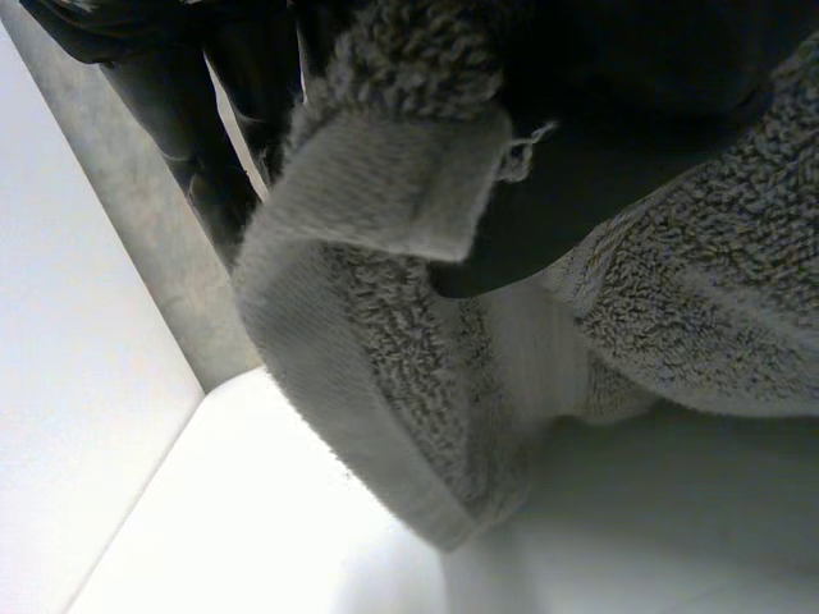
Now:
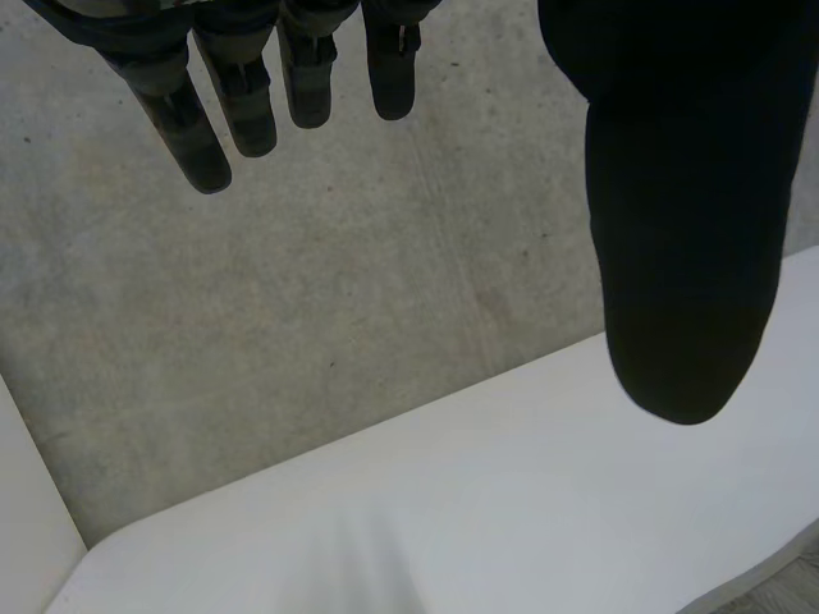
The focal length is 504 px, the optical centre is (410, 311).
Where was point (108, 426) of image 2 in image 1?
[213, 292]
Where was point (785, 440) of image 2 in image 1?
out of view
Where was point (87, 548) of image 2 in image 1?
[205, 393]
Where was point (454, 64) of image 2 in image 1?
out of view
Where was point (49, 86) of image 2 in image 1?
out of view
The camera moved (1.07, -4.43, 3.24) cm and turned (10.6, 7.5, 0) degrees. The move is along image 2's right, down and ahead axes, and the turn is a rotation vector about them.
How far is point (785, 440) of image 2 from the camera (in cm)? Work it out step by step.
In image 1: out of view, so can't triangulate
Depth ≈ 40.7 cm
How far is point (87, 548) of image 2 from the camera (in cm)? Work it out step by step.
In image 1: (205, 393)
Lens distortion: small
With the camera's turn undone = (205, 393) rotated by (-10.6, -7.5, 0) degrees = (110, 502)
Shift in y = 502 - 548 = -46 px
Pixels from centre = 502 - 311 = 191 px
Depth = (focal length × move down - pixels from centre × move ahead) / shift = (504 × (-4.43) - 191 × 3.24) / (-46) = (-2232.72 - 618.84) / (-46) = -2851.56 / (-46) = 62.0 cm
